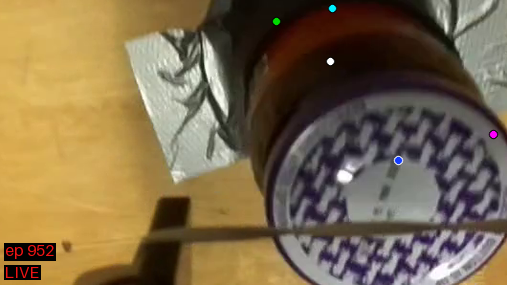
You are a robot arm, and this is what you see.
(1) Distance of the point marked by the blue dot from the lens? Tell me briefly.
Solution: I'd say 17.1 centimetres.
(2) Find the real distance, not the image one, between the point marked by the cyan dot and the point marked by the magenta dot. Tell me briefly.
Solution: Looks like 7.1 centimetres.
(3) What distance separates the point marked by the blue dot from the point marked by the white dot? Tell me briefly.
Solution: About 3.2 centimetres apart.
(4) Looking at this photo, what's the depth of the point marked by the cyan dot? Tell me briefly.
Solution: It's roughly 21.9 centimetres from the lens.
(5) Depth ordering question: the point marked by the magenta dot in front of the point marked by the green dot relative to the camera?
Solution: Yes.
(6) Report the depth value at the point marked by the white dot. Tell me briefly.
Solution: About 18.4 centimetres from the camera.
